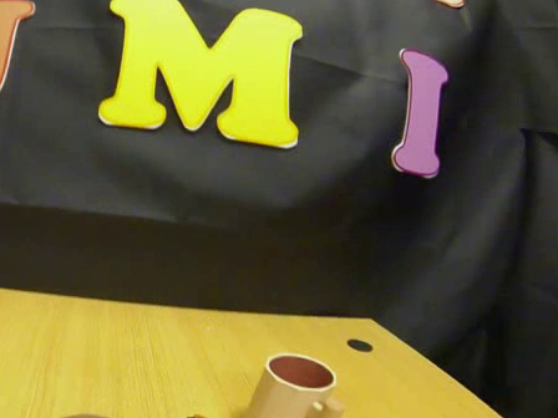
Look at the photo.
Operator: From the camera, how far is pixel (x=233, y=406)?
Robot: 15.9 in
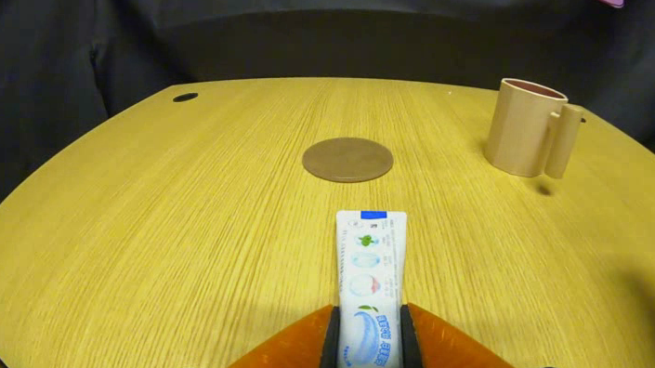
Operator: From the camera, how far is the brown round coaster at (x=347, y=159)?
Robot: 11.6 in
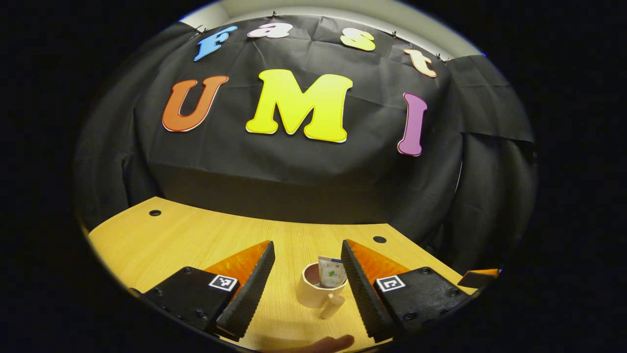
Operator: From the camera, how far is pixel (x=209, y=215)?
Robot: 17.6 in
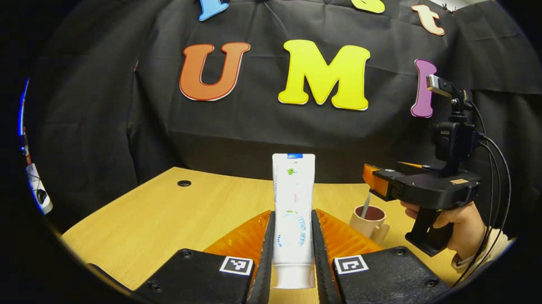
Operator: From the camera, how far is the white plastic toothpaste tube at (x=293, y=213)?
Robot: 5.0 in
